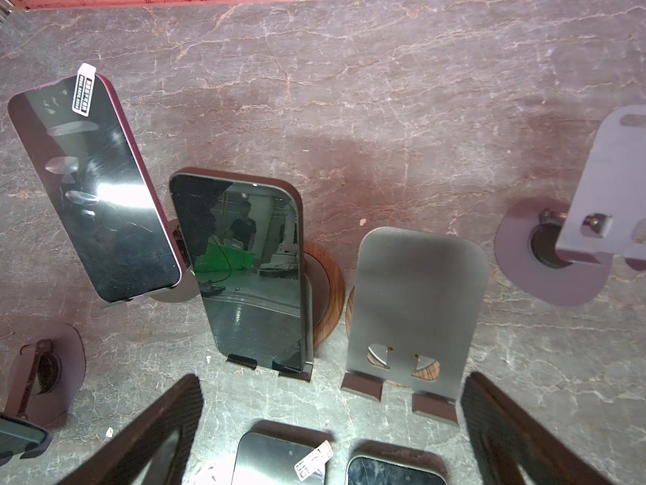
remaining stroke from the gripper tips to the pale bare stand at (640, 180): 83 millimetres.
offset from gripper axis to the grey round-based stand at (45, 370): Left 268 millimetres, then down 137 millimetres.
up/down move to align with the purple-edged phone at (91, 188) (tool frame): Up 28 millimetres.
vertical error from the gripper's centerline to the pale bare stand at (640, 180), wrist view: Up 45 millimetres.
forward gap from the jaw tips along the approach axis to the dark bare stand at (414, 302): 59 millimetres.
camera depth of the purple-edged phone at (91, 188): 193 millimetres.
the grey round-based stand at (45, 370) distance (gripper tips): 323 millimetres.
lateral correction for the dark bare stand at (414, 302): Right 50 millimetres.
